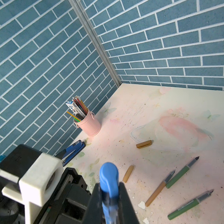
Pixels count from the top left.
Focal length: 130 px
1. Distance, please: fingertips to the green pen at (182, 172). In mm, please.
The gap is 345 millimeters.
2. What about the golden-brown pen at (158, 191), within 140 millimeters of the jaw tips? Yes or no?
no
